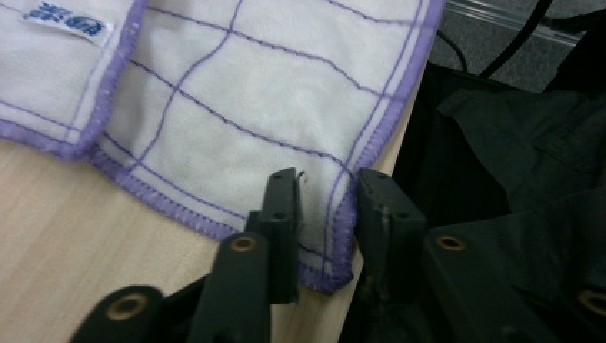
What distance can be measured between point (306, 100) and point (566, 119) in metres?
0.236

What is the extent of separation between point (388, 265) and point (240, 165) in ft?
0.184

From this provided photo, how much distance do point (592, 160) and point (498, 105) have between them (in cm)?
7.2

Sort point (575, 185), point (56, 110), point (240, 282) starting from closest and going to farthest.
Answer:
point (240, 282), point (56, 110), point (575, 185)

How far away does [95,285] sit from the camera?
0.334ft

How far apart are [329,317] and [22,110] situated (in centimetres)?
13.5

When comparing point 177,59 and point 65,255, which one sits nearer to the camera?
point 65,255

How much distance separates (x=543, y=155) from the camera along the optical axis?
22.6 centimetres

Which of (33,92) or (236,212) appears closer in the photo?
(236,212)

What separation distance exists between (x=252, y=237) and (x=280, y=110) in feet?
0.192

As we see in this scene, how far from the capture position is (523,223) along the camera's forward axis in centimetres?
19.9

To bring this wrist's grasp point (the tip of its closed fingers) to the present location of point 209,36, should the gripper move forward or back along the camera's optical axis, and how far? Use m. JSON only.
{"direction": "forward", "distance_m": 0.027}

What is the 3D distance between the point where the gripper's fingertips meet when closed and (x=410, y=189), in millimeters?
139

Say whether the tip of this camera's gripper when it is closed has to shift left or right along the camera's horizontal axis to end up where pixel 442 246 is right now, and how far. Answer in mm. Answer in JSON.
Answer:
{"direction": "right", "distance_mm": 19}

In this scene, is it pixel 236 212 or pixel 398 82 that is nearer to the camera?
pixel 236 212

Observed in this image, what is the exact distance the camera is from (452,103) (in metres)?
0.256

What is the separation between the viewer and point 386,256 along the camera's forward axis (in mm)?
72

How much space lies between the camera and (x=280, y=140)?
0.108 m

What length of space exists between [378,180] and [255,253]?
0.145 feet

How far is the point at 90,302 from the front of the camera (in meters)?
0.100

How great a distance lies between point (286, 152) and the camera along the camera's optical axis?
0.348 ft

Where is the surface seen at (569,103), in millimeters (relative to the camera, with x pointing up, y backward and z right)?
(54, -243, 210)

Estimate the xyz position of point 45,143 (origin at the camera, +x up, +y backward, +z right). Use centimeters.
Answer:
(1.0, -11.4, -9.6)

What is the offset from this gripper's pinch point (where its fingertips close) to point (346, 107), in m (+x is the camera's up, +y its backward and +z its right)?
(0.031, -0.003, 0.007)

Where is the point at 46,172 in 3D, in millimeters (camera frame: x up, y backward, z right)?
(0, -116, -97)

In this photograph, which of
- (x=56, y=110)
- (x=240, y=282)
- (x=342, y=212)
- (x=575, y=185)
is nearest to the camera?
(x=240, y=282)

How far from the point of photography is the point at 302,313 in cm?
10.2
